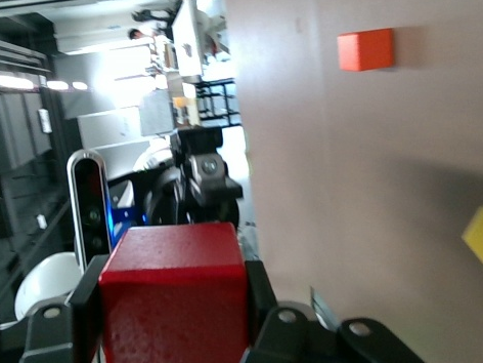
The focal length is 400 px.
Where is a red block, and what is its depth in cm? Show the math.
Location: (172, 281)
Edge pixels: (104, 303), (246, 300)
Size in pixels = sqrt((246 - 104)^2 + (303 - 300)^2) = 142 px
Actual size: about 4.7 cm
Distance from the camera = focal length * actual size / size in pixels = 400 * 4.7 / 142 = 13.2 cm
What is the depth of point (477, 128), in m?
0.393
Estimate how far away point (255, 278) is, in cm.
13.7
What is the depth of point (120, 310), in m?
0.130
